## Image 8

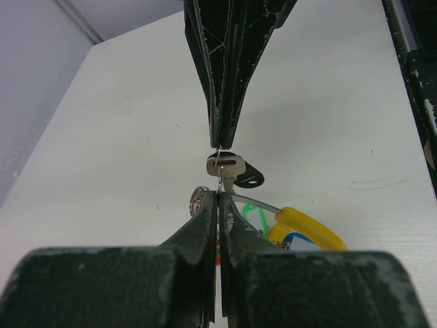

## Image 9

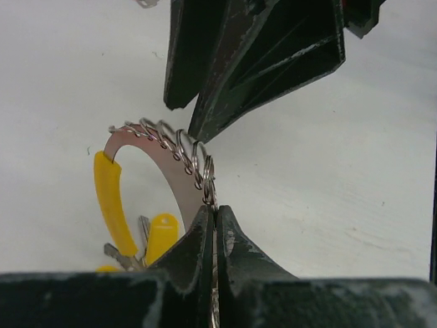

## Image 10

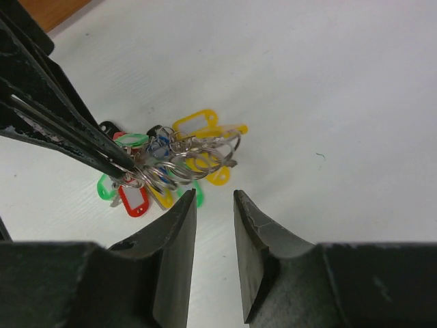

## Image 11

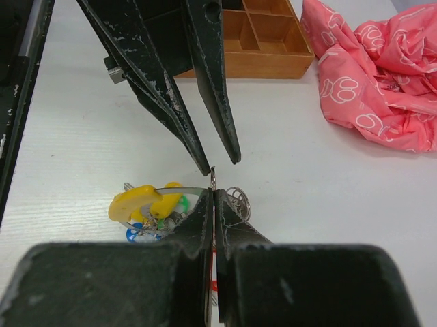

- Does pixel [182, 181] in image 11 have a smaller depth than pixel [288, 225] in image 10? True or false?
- False.
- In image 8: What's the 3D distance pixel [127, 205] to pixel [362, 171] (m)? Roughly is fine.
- Approx. 0.31 metres.
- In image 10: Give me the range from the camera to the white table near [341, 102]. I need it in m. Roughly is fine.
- Approx. 0.27 metres.
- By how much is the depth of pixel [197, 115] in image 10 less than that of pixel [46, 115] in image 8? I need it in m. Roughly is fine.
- 0.36 metres.
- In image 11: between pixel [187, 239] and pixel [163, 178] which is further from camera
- Pixel [163, 178].
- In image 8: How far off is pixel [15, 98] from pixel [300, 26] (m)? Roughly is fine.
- Approx. 0.61 metres.
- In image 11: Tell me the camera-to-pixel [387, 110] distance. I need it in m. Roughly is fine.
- Approx. 0.40 metres.
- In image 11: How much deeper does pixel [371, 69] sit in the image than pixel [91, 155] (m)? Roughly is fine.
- Approx. 0.12 metres.
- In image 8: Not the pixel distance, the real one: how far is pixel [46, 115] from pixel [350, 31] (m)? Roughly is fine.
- Approx. 0.66 metres.
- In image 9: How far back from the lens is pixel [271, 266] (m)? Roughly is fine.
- Approx. 0.08 metres.
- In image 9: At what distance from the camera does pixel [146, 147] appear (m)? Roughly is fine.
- Approx. 0.15 metres.
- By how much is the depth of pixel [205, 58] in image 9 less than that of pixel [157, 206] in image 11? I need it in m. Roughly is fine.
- 0.10 metres.
